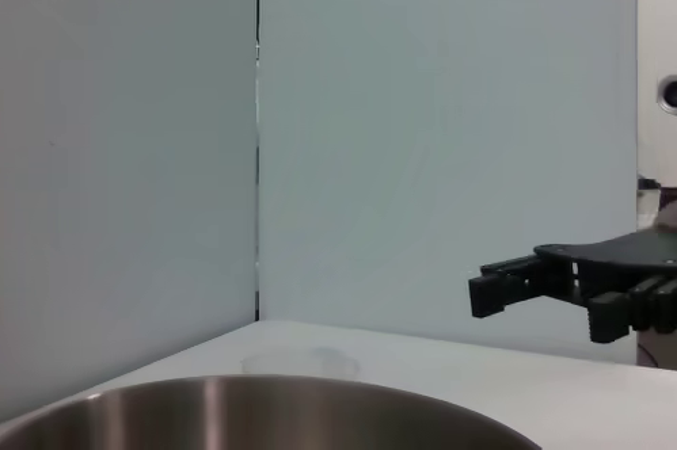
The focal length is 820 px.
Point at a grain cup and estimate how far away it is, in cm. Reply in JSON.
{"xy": [297, 363], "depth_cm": 75.1}
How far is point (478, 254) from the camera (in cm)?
82.6
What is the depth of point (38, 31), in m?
0.65
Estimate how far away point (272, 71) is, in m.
0.92
